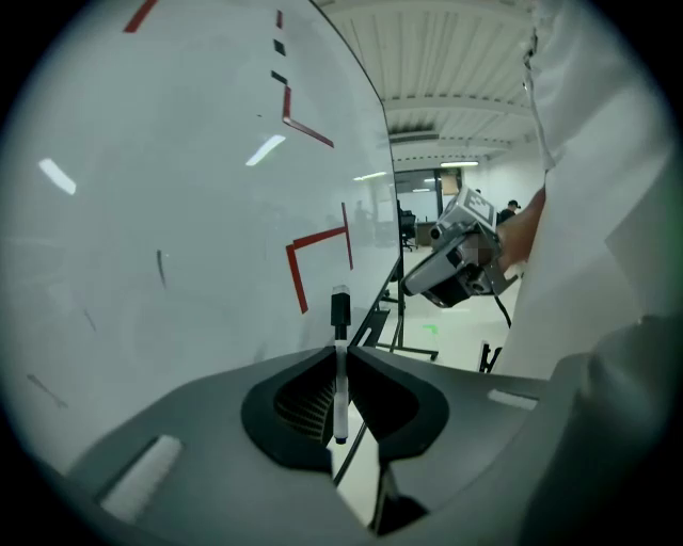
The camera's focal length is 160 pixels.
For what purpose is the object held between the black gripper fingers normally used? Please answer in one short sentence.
It is normally used for writing or drawing on a whiteboard.
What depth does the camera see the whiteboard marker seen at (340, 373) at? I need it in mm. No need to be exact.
105
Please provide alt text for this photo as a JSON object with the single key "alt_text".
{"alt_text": "Fisheye view of a gripper with black fingers holding a marker beside a glossy white board with red tape marks, with a second handheld device to the right."}
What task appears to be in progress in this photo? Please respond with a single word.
Drawing
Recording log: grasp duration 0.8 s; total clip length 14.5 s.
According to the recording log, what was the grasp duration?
0.8 s
